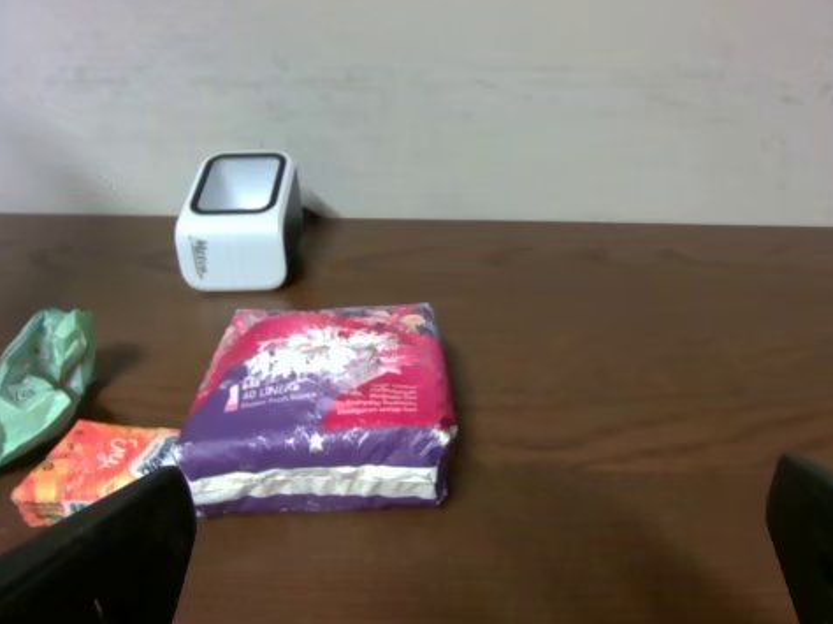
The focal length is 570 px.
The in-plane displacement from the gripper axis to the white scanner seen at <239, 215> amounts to 8 in left and 2 in down.
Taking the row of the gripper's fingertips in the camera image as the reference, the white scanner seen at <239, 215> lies above it.
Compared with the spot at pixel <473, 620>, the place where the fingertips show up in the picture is higher.
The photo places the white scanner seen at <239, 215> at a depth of 18 in.
